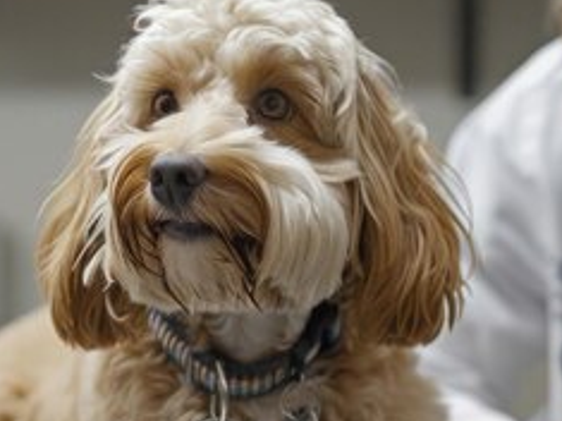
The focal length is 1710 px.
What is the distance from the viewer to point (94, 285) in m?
1.04

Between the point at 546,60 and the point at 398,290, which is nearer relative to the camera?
the point at 398,290

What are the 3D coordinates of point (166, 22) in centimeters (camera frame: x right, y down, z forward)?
(-7, -11, 104)

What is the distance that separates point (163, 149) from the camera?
3.13 feet

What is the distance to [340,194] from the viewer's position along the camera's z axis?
101 centimetres

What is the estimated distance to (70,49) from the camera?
2983 mm

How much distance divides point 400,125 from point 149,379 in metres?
0.22

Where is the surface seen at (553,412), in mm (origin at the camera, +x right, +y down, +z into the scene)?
(270, 201, 1680)

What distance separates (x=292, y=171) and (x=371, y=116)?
0.09m

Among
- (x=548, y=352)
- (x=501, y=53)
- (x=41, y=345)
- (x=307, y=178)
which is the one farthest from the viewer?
(x=501, y=53)

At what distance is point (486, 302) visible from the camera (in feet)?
5.37

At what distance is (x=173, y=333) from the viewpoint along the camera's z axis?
3.51 feet

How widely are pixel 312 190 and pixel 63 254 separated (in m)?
0.16

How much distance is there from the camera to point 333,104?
103 centimetres

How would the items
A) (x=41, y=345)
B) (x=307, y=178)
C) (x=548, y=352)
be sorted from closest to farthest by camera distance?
(x=307, y=178)
(x=41, y=345)
(x=548, y=352)

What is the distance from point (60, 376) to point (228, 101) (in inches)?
11.4

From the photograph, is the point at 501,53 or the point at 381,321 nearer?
the point at 381,321

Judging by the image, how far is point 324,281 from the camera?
1.00 m

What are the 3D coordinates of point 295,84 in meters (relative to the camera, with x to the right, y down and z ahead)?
(0.01, -0.07, 1.02)

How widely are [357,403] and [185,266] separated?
0.17 m

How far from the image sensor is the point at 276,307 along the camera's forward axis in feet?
3.29

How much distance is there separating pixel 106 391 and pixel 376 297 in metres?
0.19
